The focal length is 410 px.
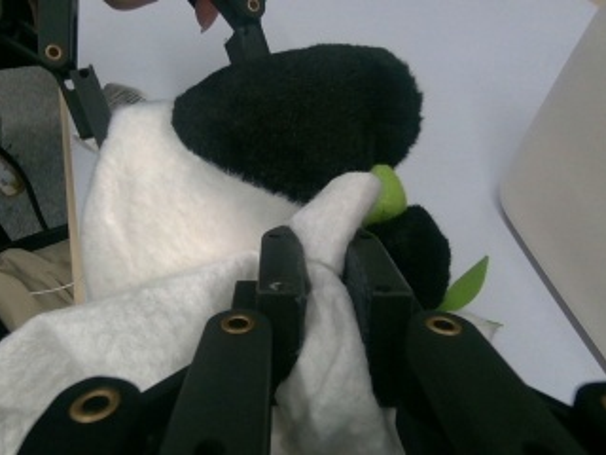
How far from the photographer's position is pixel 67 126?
0.344m

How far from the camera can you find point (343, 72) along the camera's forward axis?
0.473ft

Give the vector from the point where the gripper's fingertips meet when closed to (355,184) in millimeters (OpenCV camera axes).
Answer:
(14, -19, 6)

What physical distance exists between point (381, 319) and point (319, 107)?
8.8cm

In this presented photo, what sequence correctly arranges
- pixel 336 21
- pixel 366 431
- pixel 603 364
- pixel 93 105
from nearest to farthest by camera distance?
1. pixel 366 431
2. pixel 93 105
3. pixel 603 364
4. pixel 336 21

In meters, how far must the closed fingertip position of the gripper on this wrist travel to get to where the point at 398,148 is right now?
0.066

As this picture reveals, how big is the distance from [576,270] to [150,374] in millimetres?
229

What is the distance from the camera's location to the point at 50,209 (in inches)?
43.58

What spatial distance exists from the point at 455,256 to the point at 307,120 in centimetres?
17.2

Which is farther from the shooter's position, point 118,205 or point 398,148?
point 398,148

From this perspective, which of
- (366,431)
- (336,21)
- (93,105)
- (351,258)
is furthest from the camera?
(336,21)

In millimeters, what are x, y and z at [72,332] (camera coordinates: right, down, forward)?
(-55, 25, 95)

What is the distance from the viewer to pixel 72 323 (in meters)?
0.096

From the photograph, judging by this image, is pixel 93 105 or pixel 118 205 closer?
pixel 118 205

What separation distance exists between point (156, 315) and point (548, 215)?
0.227 metres

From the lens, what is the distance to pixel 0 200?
1.110 m

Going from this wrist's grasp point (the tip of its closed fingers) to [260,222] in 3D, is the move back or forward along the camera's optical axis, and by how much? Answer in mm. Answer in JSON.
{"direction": "forward", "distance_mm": 20}

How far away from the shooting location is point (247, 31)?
161 mm

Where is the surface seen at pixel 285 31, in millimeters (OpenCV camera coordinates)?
(-18, -194, 405)

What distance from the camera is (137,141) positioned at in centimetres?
13.4

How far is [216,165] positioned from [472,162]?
23.2 centimetres

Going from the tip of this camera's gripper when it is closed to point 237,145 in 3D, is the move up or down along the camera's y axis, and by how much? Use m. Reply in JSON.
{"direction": "up", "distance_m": 0.035}

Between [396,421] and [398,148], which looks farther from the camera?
[398,148]

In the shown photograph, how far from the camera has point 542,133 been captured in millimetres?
230

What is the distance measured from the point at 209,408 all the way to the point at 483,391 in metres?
0.036

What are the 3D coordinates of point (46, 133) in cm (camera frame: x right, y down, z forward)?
(-82.4, -30.2, 126.0)

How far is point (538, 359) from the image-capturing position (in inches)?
9.38
